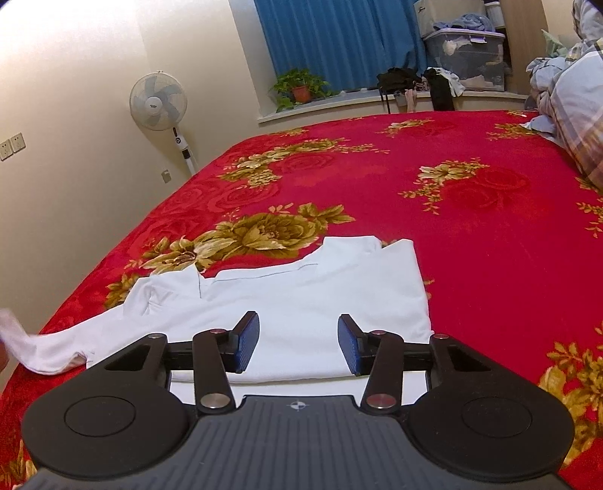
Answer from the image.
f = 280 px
the white shirt at (301, 301) depth from viewpoint: 0.34m
measured depth of the bed at (471, 233): 0.40m
